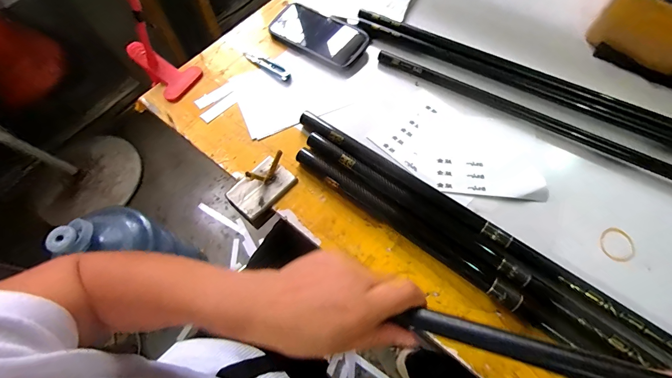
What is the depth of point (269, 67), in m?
0.522
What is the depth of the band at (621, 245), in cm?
38.7
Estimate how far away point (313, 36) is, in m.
0.533
